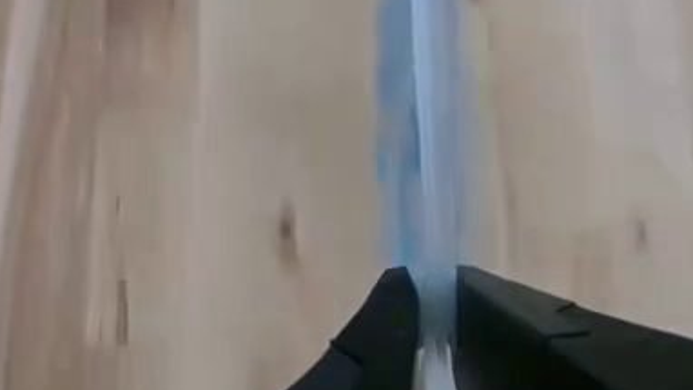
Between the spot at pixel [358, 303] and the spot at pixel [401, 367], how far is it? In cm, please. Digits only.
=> 17.9
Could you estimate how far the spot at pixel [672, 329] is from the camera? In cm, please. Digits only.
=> 24.0
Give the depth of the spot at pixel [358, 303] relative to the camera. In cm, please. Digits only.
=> 24.4
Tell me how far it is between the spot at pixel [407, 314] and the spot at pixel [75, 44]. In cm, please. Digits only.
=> 24.6
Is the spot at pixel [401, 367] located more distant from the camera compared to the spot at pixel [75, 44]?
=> No.
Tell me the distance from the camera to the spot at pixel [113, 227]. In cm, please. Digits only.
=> 25.2
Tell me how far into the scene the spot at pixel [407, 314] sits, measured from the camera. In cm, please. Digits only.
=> 8.2
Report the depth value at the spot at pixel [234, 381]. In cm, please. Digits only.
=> 23.8
